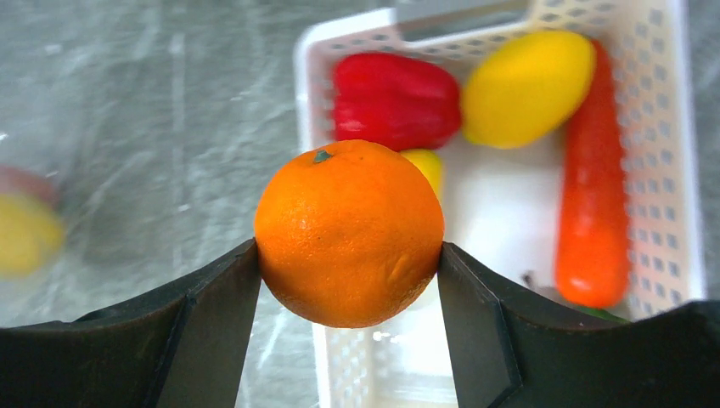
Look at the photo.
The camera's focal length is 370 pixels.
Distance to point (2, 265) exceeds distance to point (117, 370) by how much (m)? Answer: The depth of point (2, 265) exceeds that of point (117, 370) by 0.263m.
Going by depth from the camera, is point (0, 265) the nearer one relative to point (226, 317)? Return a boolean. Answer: False
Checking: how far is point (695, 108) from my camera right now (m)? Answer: Point (695, 108) is at a depth of 0.246m.
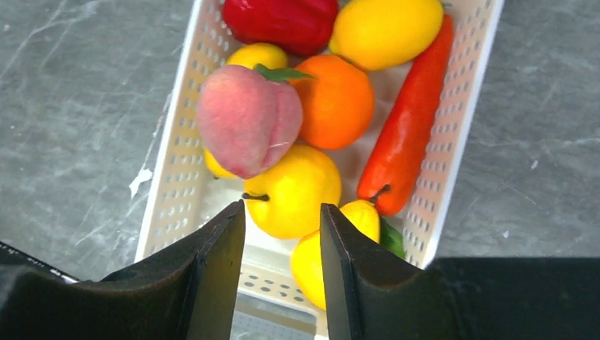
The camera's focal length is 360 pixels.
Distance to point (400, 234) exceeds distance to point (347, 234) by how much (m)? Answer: The depth of point (400, 234) exceeds that of point (347, 234) by 0.206m.
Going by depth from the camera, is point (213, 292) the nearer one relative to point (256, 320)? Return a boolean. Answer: True
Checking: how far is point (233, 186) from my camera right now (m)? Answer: Point (233, 186) is at a depth of 0.343m.
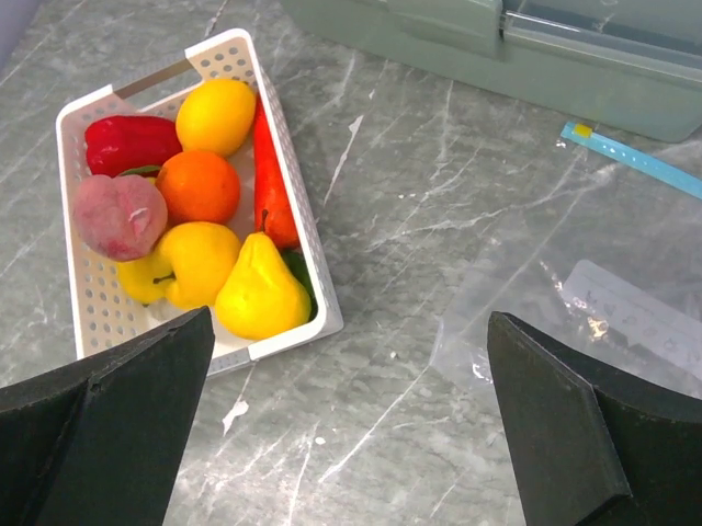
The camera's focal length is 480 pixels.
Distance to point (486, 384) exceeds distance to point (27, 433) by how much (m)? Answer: The depth of point (486, 384) exceeds that of point (27, 433) by 0.302m.
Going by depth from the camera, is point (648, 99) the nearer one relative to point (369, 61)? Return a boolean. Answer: True
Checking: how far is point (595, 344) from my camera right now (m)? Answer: Point (595, 344) is at a depth of 0.365m.
